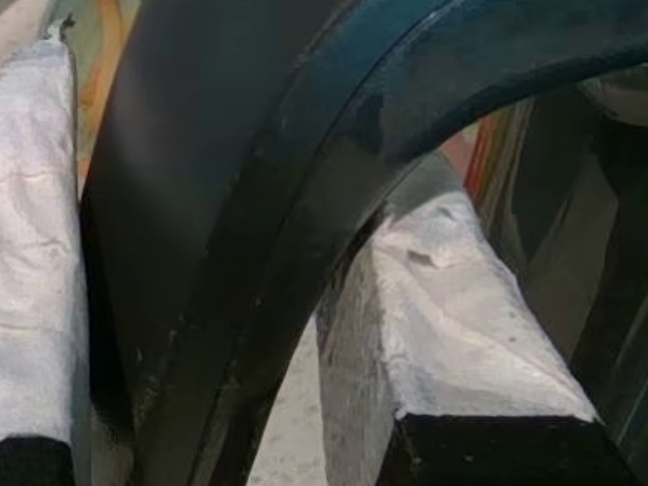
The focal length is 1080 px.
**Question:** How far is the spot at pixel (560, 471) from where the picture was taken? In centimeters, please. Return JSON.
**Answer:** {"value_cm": 9}

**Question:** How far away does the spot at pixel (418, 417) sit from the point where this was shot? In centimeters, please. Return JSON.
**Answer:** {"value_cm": 9}

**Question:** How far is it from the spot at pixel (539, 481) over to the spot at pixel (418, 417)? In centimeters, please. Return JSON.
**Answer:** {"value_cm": 1}

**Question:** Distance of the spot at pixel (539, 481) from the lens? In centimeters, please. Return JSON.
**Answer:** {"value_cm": 9}

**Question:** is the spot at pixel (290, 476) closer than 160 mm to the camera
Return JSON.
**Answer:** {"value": false}

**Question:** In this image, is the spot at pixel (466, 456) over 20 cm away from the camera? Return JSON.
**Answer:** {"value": false}

